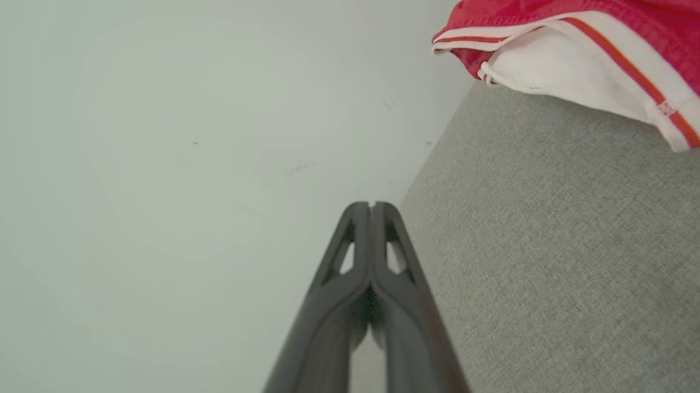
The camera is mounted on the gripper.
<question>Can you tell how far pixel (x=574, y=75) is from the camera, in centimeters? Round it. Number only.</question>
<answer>16</answer>
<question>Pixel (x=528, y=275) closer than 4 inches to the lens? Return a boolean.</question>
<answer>False</answer>
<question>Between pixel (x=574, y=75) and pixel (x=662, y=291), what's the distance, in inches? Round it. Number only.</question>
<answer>4</answer>
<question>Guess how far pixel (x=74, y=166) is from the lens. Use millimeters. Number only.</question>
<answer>428</answer>
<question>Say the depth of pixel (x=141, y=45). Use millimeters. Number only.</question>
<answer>392</answer>
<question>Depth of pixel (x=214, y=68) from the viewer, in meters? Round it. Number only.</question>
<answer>0.41</answer>
